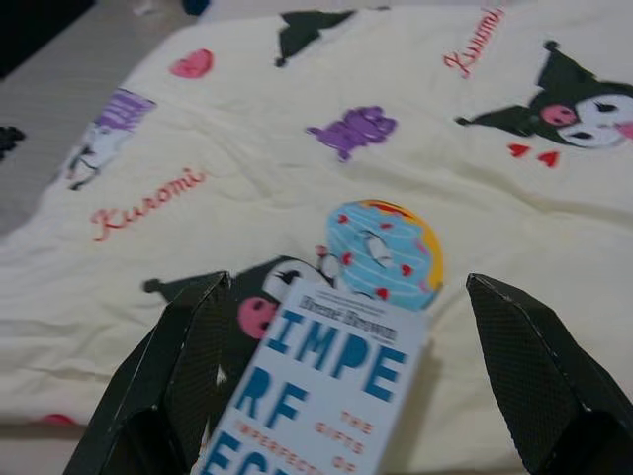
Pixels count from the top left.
### Distance between the surface at [221, 176] and the surface at [153, 229] please
Measure in metres. Round it. Return JSON.
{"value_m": 0.10}

### From the camera's point of view, which is nearer: the surface at [337, 444] or the surface at [53, 198]? Return JSON.
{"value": "surface at [337, 444]"}

### What's the distance between the surface at [337, 444] and the surface at [53, 198]? Measure in metres. Round it. Return JSON.
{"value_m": 0.45}

### Not the pixel distance, the real one: how far is the surface at [102, 356] from the surface at [117, 138]? Measure in metres. Round it. Return JSON.
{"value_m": 0.32}

### Estimate depth: the surface at [102, 356]. Measure in metres. Round it. Return JSON.
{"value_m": 0.37}

### camera to the surface at [221, 176] distance pls
Measure in metres. Round it. Return JSON.
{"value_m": 0.50}

